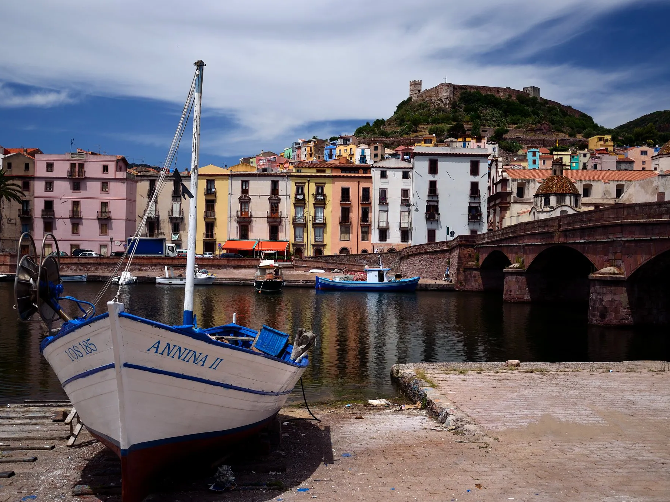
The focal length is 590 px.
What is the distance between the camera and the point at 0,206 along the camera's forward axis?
2546 inches

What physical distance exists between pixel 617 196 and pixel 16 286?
66.9 meters

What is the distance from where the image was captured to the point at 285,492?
7634 mm

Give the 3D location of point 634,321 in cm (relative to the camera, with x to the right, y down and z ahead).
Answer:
(1374, 325, 2696)

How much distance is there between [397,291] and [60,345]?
1672 inches

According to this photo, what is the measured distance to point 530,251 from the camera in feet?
125

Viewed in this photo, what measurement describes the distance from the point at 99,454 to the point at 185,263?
54840 mm

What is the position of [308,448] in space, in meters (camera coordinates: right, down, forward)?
(-0.42, 3.17, 9.44)

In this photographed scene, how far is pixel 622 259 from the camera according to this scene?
26.8 meters

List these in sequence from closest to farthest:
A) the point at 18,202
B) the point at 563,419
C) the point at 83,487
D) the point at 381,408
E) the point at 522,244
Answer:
the point at 83,487
the point at 563,419
the point at 381,408
the point at 522,244
the point at 18,202

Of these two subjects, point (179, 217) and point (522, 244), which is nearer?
point (522, 244)

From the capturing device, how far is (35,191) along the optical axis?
2560 inches

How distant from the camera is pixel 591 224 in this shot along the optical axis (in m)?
29.2

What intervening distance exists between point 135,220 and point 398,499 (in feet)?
220

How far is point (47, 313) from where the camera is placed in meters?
9.31

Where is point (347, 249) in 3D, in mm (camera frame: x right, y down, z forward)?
(1424, -149, 67616)

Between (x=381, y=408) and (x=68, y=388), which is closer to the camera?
(x=68, y=388)

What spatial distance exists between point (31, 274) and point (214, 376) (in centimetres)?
371

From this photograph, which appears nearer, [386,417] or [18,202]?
[386,417]

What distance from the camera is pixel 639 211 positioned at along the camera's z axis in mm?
25973

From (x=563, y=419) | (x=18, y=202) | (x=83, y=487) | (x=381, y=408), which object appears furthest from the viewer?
(x=18, y=202)

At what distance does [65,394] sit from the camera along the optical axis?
14.9 metres

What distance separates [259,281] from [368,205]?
23292 millimetres
